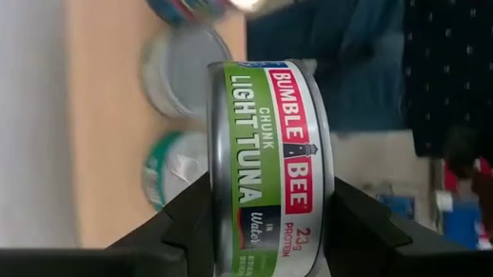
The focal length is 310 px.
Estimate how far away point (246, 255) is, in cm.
8.6
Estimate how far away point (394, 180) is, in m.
3.165
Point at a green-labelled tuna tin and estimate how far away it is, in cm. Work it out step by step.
Pixel: (265, 165)
Endpoints: (209, 172), (332, 168)
Size in pixels = √((332 - 209)² + (172 - 168)²) = 123 px
Actual size ≈ 3.4 cm
Distance = focal length × actual size / size in pixels = 310 × 3.4 / 123 = 8.6 cm
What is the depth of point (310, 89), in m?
0.094
